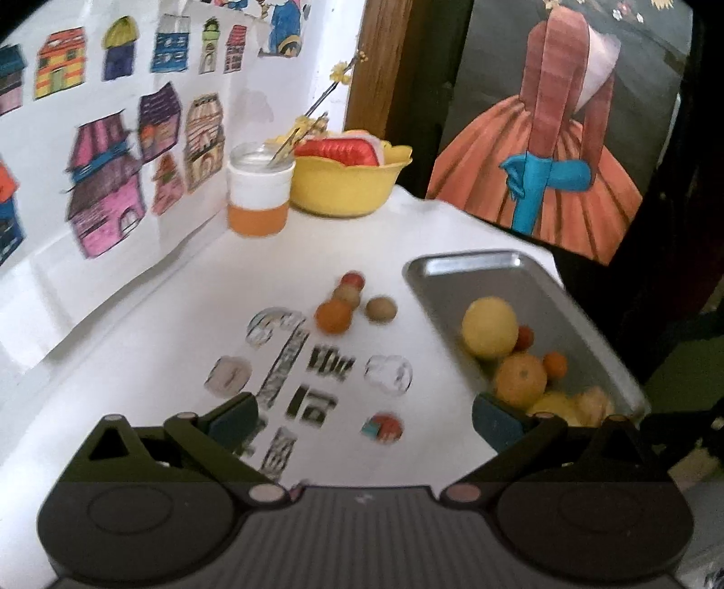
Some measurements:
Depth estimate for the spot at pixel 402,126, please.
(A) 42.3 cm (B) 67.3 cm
(B) 67.3 cm

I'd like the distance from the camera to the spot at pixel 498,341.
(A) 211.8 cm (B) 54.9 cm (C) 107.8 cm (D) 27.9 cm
(D) 27.9 cm

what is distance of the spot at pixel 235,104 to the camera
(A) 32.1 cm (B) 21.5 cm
(A) 32.1 cm

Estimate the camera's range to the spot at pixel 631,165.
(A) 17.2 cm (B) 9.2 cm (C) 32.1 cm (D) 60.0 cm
(D) 60.0 cm

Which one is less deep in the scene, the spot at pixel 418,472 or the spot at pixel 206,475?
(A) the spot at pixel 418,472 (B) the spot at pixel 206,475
(B) the spot at pixel 206,475

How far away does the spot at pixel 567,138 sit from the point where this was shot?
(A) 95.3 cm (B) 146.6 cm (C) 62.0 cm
(C) 62.0 cm

